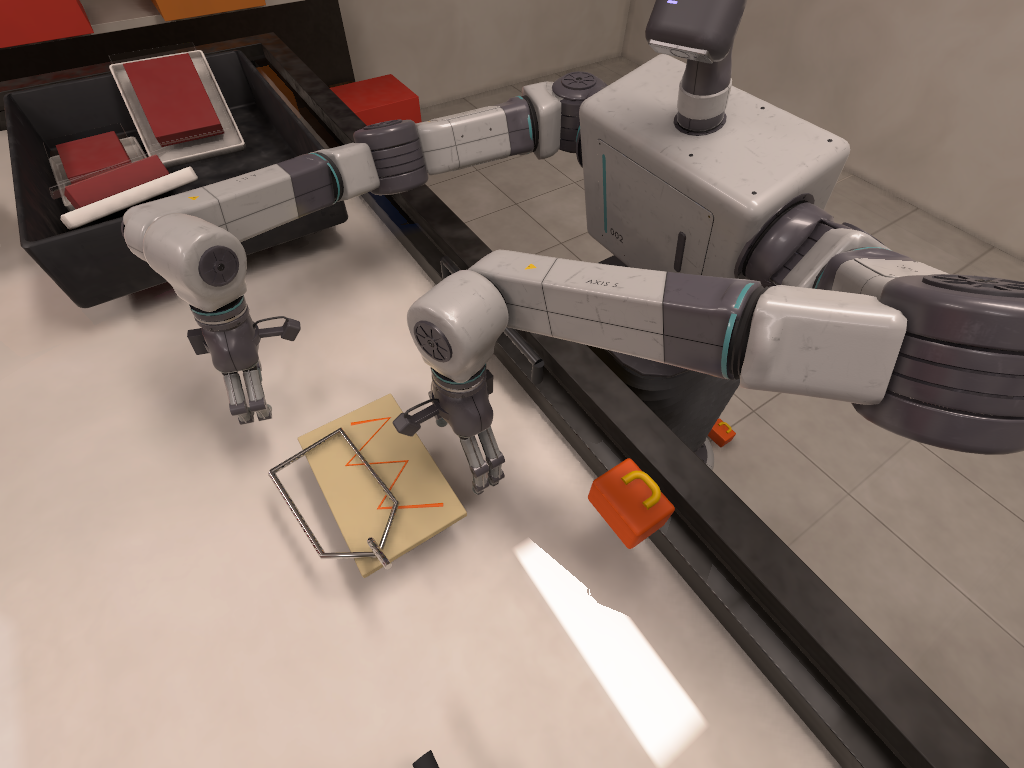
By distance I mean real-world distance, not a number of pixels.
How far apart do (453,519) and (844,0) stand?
344.0cm

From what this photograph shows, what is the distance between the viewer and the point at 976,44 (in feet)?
7.336

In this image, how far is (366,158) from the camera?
746 mm

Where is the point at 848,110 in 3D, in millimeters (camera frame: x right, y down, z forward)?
(1895, -1541, 2766)

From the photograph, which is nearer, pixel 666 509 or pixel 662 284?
pixel 662 284

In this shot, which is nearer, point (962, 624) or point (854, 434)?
point (962, 624)

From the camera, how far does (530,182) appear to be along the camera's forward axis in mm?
2767

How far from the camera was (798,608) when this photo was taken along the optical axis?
1.752 ft

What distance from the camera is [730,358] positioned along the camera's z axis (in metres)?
0.357

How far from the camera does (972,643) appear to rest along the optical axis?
138.3cm

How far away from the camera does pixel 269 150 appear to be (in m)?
1.127

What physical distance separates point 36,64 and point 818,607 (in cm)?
319.7

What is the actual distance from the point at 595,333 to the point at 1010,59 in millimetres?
3074

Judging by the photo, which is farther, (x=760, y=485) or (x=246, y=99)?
(x=760, y=485)

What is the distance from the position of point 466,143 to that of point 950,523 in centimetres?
189.6

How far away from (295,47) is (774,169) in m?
2.801

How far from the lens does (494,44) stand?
326.5 cm

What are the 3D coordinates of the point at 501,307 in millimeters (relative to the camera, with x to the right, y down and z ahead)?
(-10, -73, 469)

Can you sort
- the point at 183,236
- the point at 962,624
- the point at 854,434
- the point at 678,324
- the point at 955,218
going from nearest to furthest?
the point at 678,324, the point at 183,236, the point at 962,624, the point at 854,434, the point at 955,218

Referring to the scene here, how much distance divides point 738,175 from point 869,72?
292.2 centimetres

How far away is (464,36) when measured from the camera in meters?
3.121

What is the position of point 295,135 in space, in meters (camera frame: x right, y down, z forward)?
(-0.453, -0.519, 1.026)

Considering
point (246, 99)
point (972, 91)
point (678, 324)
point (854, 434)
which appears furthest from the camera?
point (972, 91)
